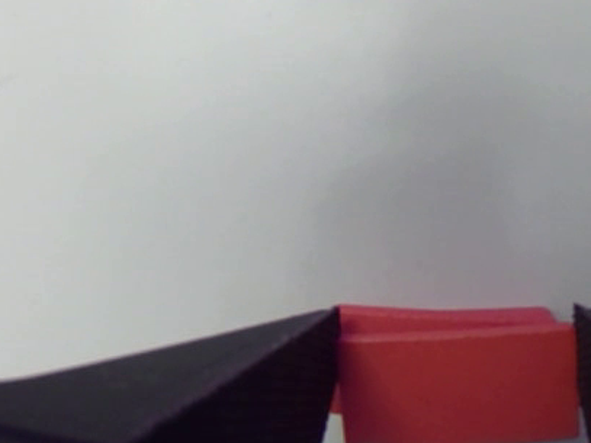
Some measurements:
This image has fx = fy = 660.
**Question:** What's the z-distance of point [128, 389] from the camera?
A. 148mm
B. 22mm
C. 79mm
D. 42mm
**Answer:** C

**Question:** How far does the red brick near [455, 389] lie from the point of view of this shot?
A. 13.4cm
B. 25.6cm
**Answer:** A

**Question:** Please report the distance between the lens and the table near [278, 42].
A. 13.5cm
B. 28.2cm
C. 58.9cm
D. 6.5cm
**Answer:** A

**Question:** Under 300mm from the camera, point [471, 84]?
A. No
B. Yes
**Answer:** B

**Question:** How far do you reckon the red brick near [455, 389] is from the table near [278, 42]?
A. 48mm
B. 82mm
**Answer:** B

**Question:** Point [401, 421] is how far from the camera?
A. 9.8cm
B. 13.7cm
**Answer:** B

